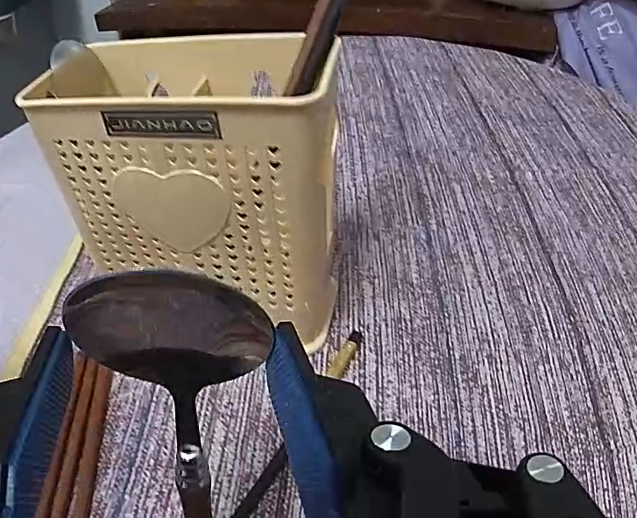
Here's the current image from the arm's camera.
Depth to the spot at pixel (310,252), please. The camera is 24.5 cm from the spot at pixel (310,252).
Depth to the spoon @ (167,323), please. The camera is 11.0 cm from the spoon @ (167,323).
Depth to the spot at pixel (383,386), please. The camera is 27.7 cm from the spot at pixel (383,386).
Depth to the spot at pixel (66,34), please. The camera is 95.5 cm from the spot at pixel (66,34).
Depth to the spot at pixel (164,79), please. The camera is 26.1 cm from the spot at pixel (164,79).
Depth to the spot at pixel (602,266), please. The camera is 33.1 cm from the spot at pixel (602,266).
